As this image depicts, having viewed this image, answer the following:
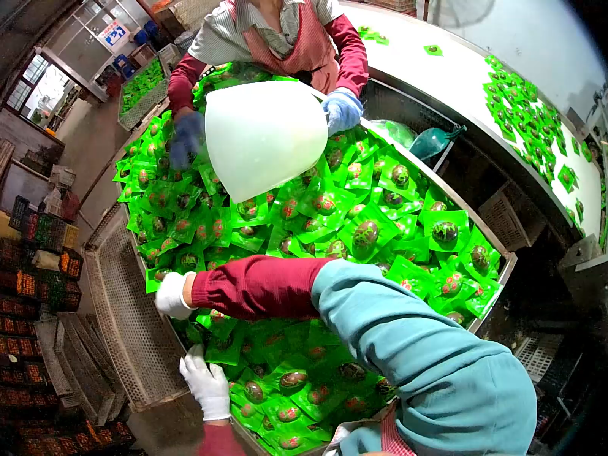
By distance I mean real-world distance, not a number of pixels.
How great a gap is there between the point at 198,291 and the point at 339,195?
304 millimetres

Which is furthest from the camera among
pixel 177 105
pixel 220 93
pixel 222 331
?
pixel 177 105

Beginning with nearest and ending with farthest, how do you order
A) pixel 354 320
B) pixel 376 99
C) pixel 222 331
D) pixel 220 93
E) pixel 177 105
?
pixel 354 320
pixel 220 93
pixel 222 331
pixel 177 105
pixel 376 99

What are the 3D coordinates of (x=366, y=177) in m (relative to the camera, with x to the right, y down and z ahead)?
(0.125, -0.099, 0.441)

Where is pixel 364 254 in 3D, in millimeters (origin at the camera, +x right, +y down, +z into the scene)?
(111, 48, 419)

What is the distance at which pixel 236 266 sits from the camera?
0.31m

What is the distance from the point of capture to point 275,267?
305mm

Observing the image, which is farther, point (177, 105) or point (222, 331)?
point (177, 105)

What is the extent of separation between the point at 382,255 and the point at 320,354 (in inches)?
8.05

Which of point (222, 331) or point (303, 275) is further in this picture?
point (222, 331)

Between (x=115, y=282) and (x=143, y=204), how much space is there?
36.57 inches

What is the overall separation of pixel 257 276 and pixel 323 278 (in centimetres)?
9.0

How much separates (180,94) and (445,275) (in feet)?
2.38

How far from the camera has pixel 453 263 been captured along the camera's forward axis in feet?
1.19

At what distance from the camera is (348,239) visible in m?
0.43

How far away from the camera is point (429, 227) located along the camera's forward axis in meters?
0.39

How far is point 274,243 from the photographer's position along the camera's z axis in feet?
1.43

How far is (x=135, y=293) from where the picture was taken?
99.1 centimetres

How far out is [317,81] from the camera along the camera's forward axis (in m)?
0.69

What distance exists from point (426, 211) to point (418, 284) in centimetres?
13.6

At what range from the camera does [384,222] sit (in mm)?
393

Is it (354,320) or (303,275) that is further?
(303,275)

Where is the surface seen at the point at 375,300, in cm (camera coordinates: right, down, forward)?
(7.6, 7.6, 23.0)
